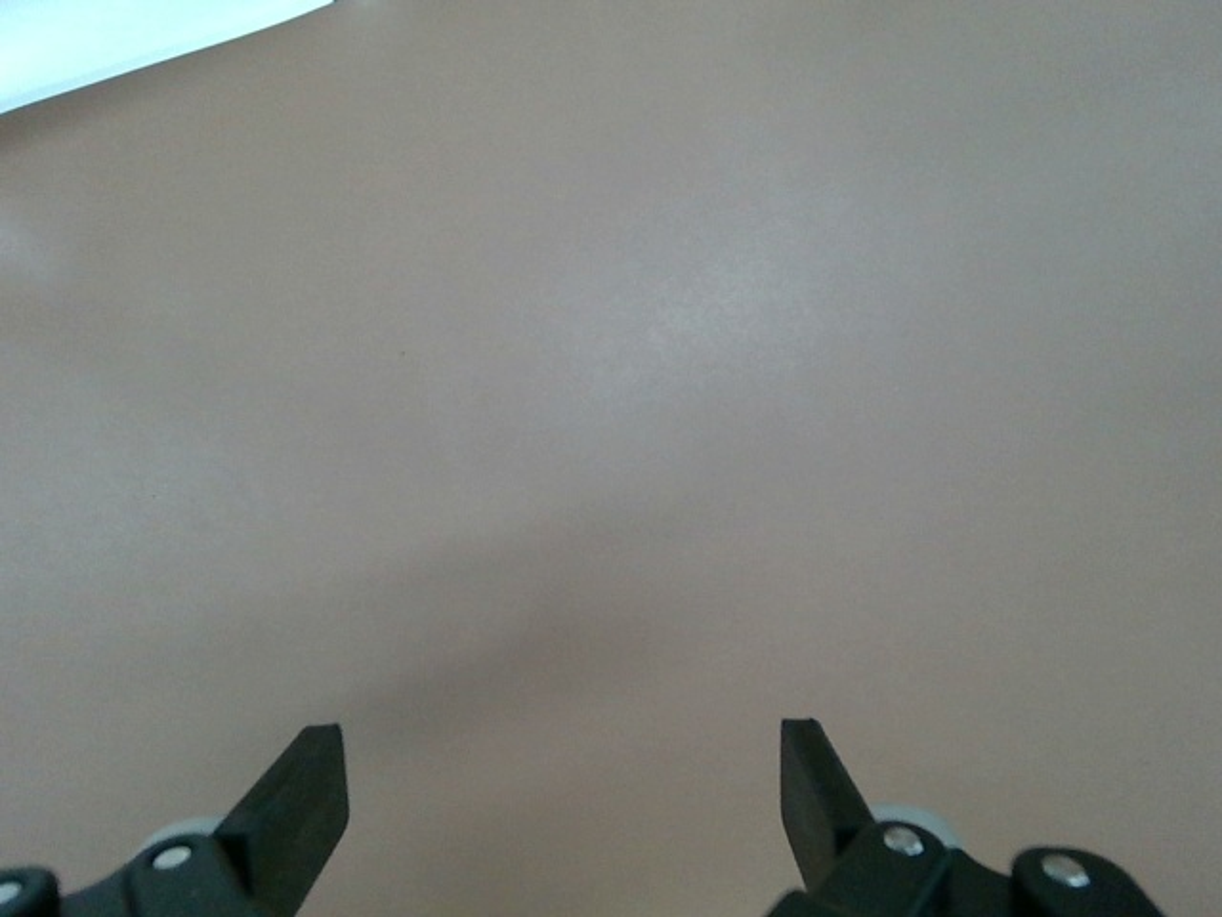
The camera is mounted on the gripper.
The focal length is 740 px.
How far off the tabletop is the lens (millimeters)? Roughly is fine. 628
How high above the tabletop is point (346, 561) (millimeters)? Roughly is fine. 0
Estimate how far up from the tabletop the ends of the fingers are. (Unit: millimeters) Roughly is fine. 469
